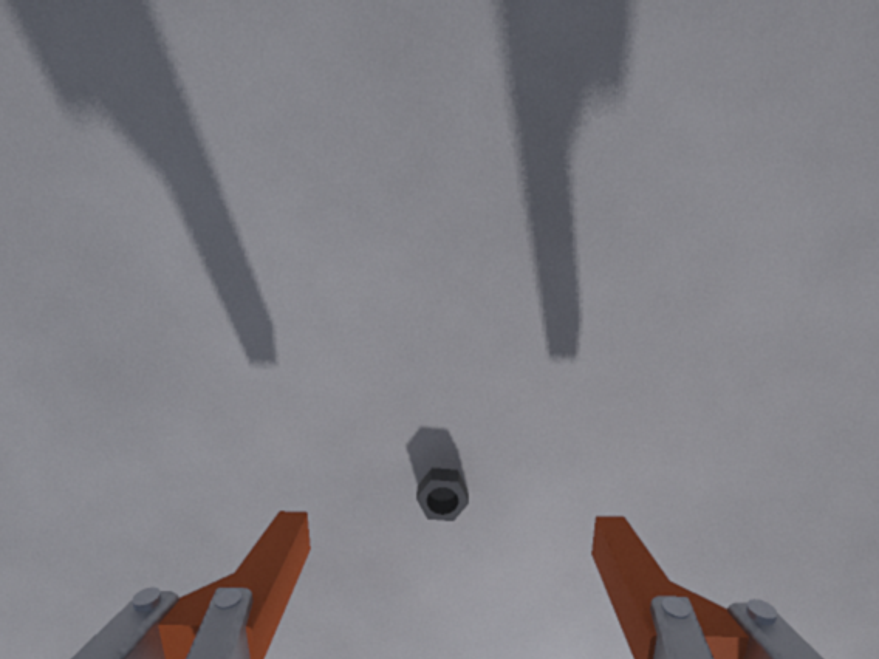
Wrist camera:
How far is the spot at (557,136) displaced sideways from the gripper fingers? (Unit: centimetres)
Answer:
Right: 2.4 centimetres.
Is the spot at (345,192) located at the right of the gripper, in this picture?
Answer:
Nope.
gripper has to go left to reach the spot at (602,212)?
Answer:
Nope.
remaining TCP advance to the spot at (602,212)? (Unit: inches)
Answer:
About 0.8 inches.
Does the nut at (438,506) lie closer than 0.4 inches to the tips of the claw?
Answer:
Nope.
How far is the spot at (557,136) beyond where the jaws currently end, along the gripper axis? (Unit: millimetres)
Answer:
About 19 millimetres.
